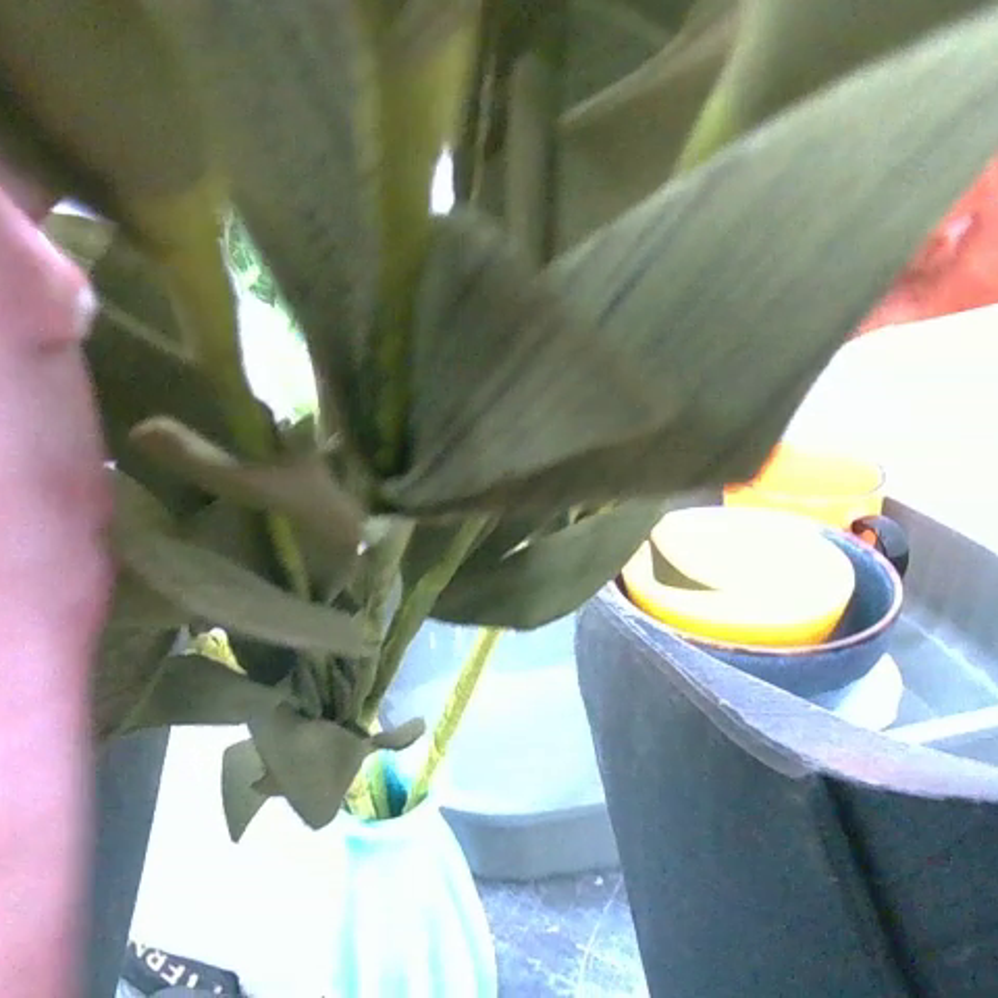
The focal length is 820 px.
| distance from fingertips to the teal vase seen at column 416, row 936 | 13 cm. |
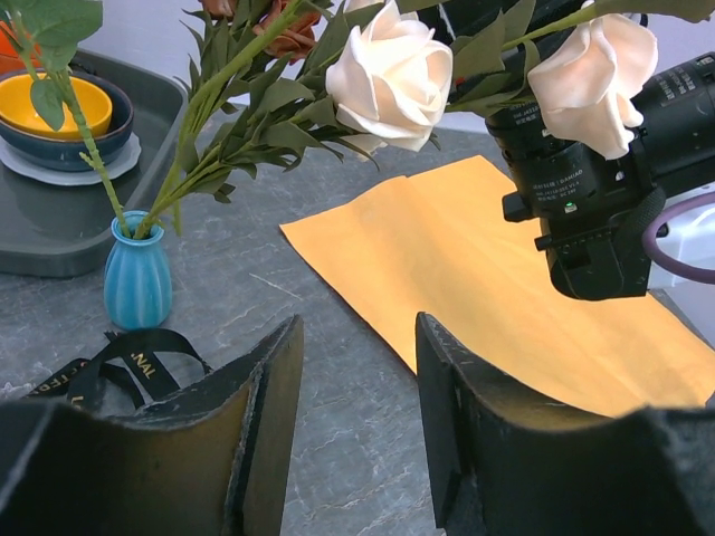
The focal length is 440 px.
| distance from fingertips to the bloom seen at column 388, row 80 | 8 cm. |
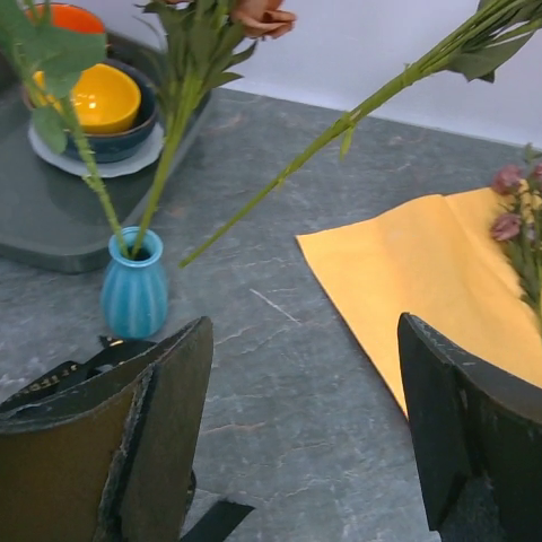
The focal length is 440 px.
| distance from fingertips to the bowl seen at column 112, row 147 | 43 cm. |
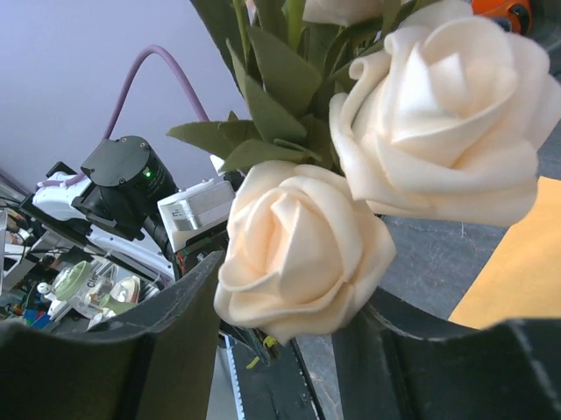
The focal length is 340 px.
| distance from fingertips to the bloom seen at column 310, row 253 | 7 cm. |
